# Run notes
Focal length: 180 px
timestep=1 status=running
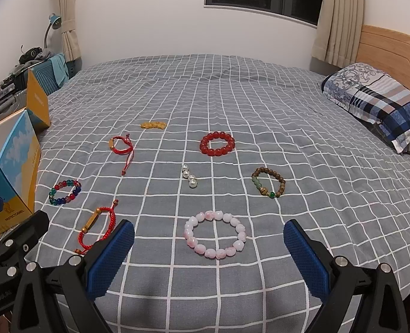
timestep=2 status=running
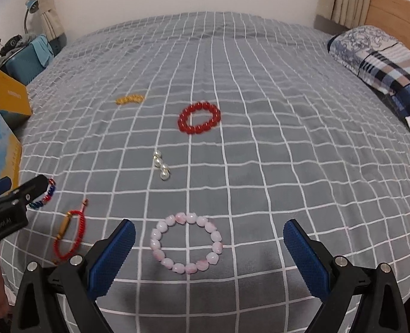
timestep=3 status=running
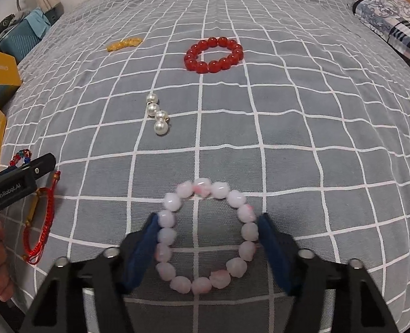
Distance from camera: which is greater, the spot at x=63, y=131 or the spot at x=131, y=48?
Farther: the spot at x=131, y=48
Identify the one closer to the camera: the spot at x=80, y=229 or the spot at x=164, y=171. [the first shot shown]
It's the spot at x=80, y=229.
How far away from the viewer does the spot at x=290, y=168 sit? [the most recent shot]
The camera is 12.8 cm from the spot at x=290, y=168.
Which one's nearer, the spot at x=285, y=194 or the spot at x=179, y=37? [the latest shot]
The closer one is the spot at x=285, y=194.
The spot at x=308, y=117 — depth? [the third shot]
About 14.6 cm from the camera.
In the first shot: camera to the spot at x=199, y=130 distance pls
About 40.6 cm.
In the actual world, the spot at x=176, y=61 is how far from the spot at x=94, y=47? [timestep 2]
64.0 cm or so.
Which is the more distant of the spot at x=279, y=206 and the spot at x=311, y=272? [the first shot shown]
I'd go with the spot at x=279, y=206.
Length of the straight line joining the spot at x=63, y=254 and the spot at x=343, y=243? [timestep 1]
roughly 37.2 cm
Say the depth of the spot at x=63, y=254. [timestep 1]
16.3 cm.
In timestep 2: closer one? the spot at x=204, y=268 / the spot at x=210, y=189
The spot at x=204, y=268 sits closer.
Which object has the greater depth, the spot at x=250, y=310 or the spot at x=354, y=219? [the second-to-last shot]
I think the spot at x=354, y=219.
